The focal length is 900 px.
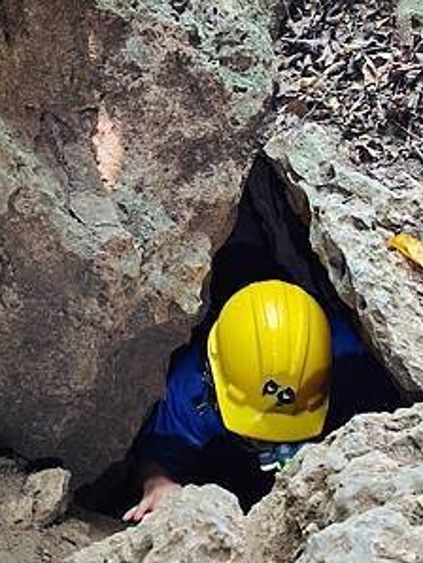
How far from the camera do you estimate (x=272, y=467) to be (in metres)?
3.85

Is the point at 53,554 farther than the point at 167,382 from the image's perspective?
No

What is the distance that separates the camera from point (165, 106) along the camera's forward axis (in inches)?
135

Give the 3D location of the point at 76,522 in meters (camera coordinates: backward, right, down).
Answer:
(-3.31, -0.49, 0.88)

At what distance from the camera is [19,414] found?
3.38 metres

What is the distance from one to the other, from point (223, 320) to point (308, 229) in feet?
1.94

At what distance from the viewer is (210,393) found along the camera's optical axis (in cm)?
412

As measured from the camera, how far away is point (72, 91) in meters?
3.23

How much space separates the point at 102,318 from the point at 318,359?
1112 mm

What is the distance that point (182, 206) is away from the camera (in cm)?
348

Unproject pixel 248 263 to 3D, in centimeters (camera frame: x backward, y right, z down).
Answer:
(-465, 19, -9)

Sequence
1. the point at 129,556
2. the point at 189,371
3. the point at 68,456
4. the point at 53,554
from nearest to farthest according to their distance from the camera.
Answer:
the point at 129,556
the point at 53,554
the point at 68,456
the point at 189,371

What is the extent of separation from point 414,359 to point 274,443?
3.27ft

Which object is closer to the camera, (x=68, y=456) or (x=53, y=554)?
(x=53, y=554)

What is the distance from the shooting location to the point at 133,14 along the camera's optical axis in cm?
333

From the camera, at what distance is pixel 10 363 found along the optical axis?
3.30 m

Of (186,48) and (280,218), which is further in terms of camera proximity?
(280,218)

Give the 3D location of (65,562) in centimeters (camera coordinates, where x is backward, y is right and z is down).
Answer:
(-264, -43, 81)

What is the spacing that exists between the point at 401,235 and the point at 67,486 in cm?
157

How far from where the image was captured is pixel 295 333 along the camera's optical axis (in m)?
3.87

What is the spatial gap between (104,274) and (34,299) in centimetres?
27

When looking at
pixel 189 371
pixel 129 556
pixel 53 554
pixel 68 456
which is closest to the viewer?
pixel 129 556

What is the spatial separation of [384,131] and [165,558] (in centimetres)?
215
